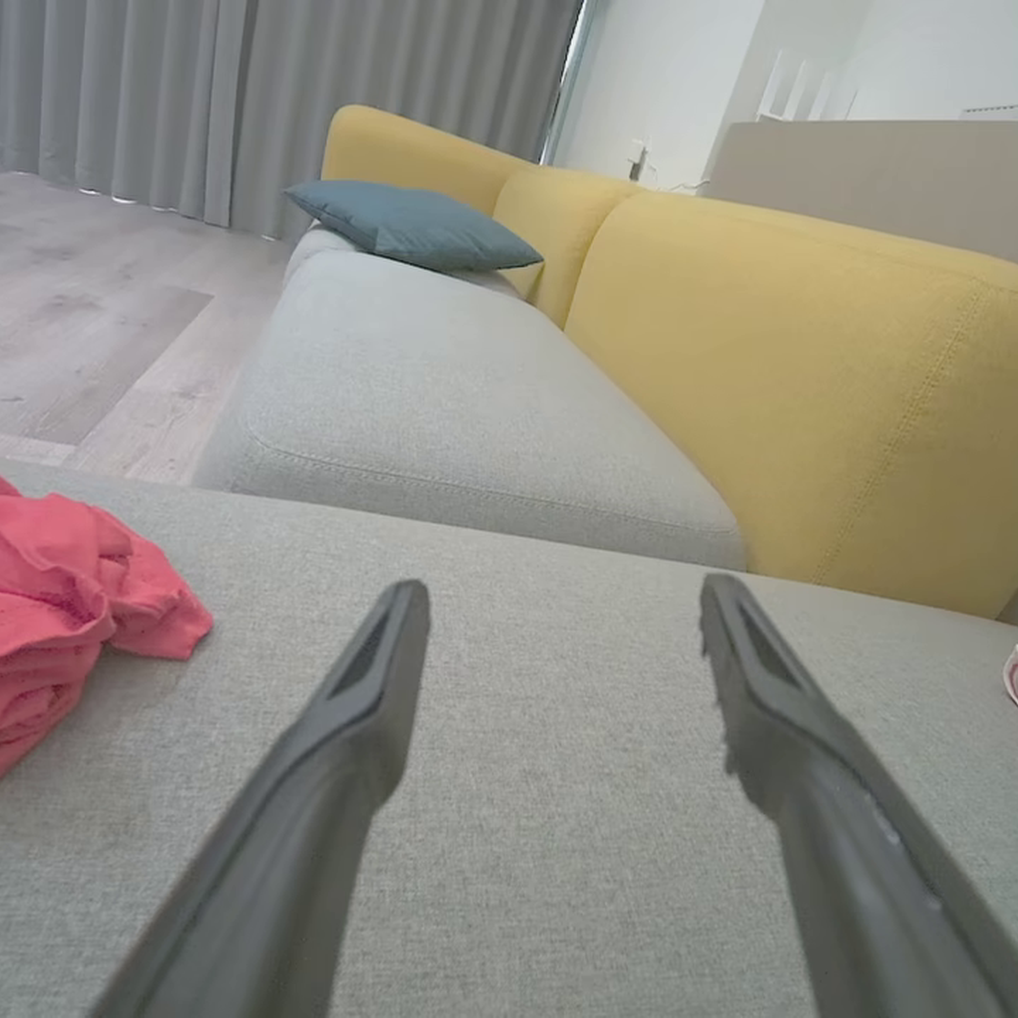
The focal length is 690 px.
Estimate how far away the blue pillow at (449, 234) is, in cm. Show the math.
Actual size ~ 65.8 cm
Endpoints: (286, 191), (541, 259)
Apparent size = sqrt((541 - 286)**2 + (259 - 191)**2) = 264 px
Depth = focal length * actual size / apparent size = 690 * 65.8 / 264 = 172.0 cm
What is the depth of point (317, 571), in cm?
36.8
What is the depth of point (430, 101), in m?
3.230
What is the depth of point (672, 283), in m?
1.163
